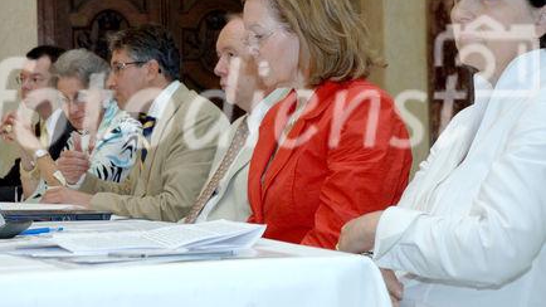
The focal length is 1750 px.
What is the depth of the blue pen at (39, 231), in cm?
406.1
